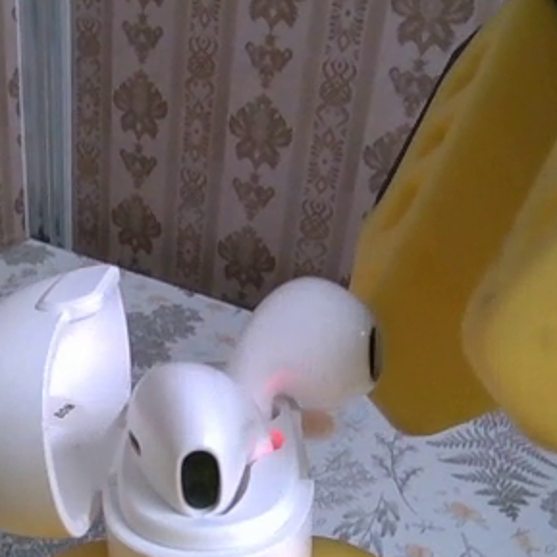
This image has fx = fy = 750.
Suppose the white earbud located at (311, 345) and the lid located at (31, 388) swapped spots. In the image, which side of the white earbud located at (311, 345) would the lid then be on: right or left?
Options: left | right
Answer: right
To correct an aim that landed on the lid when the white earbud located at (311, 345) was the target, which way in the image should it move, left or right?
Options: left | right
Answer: right
